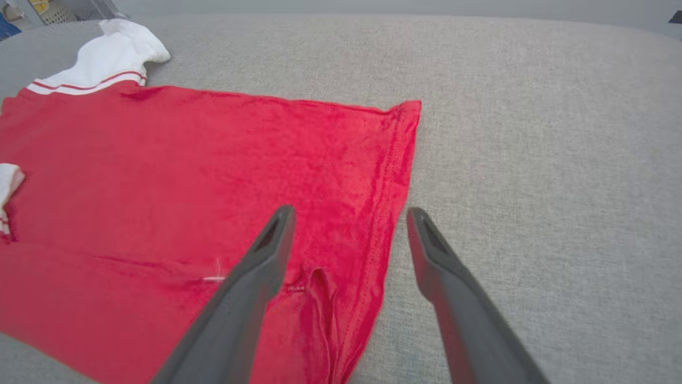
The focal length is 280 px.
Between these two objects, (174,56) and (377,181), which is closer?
(377,181)

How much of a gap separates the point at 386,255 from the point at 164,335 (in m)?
0.15

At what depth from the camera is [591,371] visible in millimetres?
144

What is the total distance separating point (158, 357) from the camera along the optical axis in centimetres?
16.9

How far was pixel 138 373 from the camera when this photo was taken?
0.551ft

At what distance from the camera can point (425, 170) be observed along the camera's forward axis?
8.09 inches

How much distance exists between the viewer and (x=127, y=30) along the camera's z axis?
0.31m

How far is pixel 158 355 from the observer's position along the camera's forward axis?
17.0 cm

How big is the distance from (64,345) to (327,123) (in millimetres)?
242

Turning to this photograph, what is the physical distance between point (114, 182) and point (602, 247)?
358 millimetres

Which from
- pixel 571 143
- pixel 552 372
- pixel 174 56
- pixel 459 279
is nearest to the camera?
pixel 459 279

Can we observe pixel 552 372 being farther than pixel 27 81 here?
No

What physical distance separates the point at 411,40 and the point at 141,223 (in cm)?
30.0

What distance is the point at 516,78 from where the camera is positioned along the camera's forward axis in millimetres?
247

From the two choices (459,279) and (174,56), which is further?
(174,56)

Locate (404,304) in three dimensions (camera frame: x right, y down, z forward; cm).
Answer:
(3.7, 6.6, 16.7)

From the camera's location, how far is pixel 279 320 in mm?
168

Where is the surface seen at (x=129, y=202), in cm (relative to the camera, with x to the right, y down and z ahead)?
(-16.7, 0.9, 22.0)

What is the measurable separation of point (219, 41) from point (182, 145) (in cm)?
16.1

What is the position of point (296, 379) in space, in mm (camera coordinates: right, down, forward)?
(-24, 102, 153)

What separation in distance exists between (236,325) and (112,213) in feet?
0.72

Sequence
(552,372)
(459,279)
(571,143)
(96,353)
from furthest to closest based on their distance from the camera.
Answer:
(571,143)
(96,353)
(552,372)
(459,279)

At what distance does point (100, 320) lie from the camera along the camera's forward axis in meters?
0.18
